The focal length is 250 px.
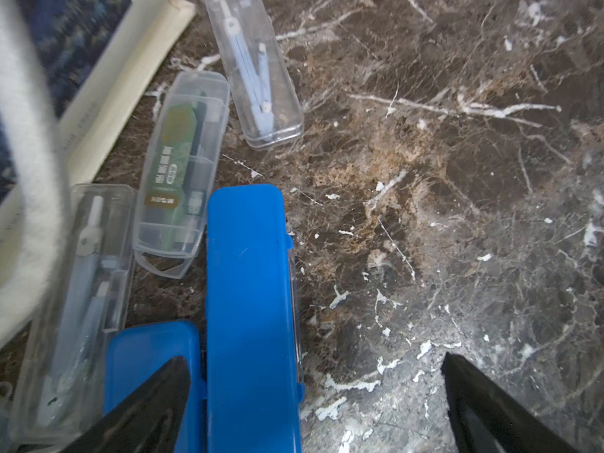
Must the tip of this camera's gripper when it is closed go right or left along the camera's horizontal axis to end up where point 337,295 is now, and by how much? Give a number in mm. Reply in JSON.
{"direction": "right", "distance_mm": 19}

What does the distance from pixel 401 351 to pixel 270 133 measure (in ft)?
0.533

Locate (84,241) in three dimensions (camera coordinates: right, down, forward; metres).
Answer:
(-0.140, 0.009, 0.171)

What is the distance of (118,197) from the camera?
179 millimetres

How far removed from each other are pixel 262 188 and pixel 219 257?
50 millimetres

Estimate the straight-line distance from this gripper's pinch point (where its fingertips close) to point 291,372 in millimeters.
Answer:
58

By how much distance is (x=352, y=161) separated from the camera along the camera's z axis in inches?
7.50

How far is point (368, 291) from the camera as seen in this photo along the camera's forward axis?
0.169 meters

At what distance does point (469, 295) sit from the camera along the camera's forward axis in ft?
0.543

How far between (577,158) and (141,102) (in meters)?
0.344

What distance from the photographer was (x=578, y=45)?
0.689 ft

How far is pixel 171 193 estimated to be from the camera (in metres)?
0.169

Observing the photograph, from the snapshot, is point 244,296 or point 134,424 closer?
point 134,424

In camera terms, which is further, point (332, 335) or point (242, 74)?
point (242, 74)

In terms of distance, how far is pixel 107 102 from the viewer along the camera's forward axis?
17.7 centimetres

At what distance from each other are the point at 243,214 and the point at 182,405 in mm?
100

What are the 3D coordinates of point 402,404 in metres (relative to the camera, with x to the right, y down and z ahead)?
(0.062, 0.102, 0.152)

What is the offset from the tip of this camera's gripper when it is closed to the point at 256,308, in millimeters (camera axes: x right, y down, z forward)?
(-32, -4, 59)

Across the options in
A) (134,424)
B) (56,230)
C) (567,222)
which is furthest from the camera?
(567,222)

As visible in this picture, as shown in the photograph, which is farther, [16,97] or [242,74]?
[242,74]

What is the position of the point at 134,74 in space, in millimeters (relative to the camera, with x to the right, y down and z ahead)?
(-122, -104, 193)

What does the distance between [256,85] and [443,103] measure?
150 millimetres

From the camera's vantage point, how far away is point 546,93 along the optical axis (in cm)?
20.0

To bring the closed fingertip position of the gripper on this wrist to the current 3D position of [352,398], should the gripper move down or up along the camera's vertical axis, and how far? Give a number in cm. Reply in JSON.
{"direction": "down", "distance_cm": 4.9}

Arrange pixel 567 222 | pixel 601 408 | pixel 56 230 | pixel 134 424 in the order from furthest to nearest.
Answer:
pixel 567 222 > pixel 601 408 > pixel 56 230 > pixel 134 424

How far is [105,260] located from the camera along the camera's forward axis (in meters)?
0.169

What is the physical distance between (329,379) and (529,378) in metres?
0.127
